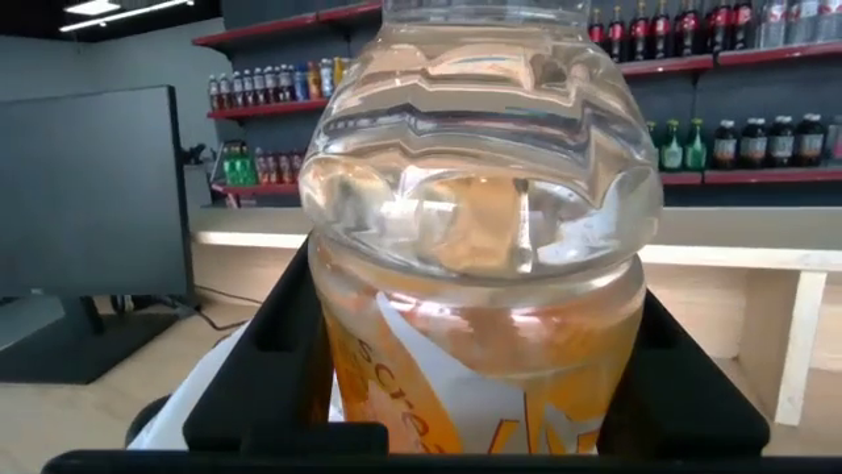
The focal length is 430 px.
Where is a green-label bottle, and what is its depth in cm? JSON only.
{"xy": [693, 149], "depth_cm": 164.0}
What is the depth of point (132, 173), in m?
0.61
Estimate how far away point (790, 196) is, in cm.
157.1
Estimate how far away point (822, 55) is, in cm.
150.1
